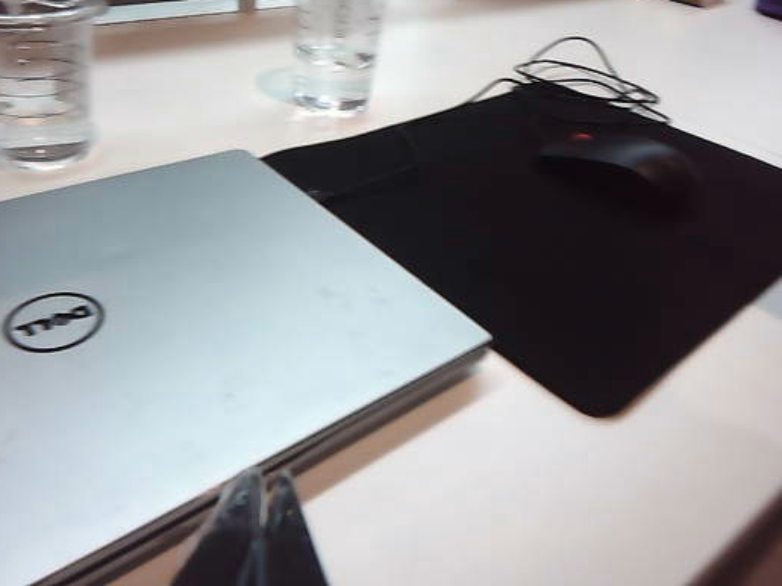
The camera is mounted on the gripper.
### Which of the cup seen at (23, 24) and the silver laptop seen at (90, 350) sits nearer to my fingertips? Tell me briefly.
The silver laptop sits closer.

### In this image, is the dark mouse seen at (640, 168) less than 30 centimeters from the tips of the fingers?
no

